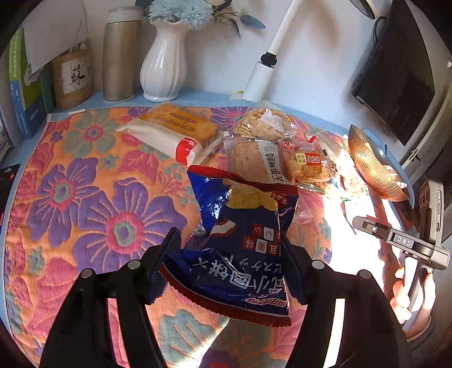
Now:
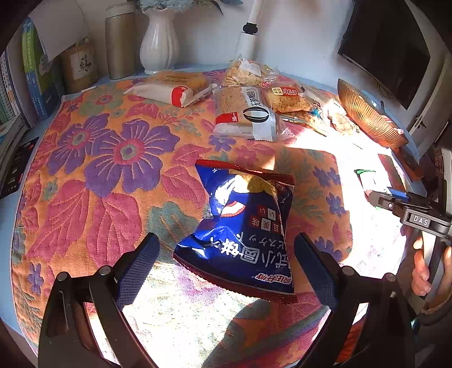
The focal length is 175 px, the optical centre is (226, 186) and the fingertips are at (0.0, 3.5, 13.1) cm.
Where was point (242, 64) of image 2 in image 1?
[264, 116]
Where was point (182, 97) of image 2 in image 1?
[190, 156]
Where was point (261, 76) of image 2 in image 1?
[282, 131]
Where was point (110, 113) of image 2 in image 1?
[99, 159]
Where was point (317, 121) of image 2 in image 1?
[332, 188]
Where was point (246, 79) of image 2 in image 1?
[265, 133]
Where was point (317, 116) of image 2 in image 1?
[333, 184]
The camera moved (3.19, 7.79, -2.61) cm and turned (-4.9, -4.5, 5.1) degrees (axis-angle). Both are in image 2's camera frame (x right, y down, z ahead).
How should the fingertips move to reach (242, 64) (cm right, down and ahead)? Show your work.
Match in image 1: (264, 116)
Lens distortion: significant, but it mostly cancels in the depth
Corrected for the turn = (264, 116) rotated by (4.9, 4.5, -5.1) degrees = (273, 92)
Parallax in x = 273 - 242 = 31 px
Pixels from centre = 273 - 226 = 47 px
Depth = (focal length * move right - pixels from centre * move ahead) / parallax = (175 * 3.19 - 47 * (-2.61)) / 31 = (558.25 - (-122.67)) / 31 = 680.92 / 31 = 22.0 cm
Right of the camera ≈ 2.6 cm
Down from the camera ≈ -18.7 cm
From the fingertips = (right, down, depth) - fingertips = (2.6, -18.7, 22.0) - (0.0, 3.5, 13.1) = (2.6, -22.2, 8.9) cm
Would the fingertips close on that exact spot? no
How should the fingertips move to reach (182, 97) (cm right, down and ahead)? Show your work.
Match in image 1: (190, 156)
Lens distortion: too large to triangulate
Estimated depth ≈ 21.5 cm
Right of the camera ≈ -6.0 cm
Down from the camera ≈ -12.4 cm
From the fingertips = (right, down, depth) - fingertips = (-6.0, -12.4, 21.5) - (0.0, 3.5, 13.1) = (-6.0, -15.9, 8.4) cm
Would the fingertips close on that exact spot? no
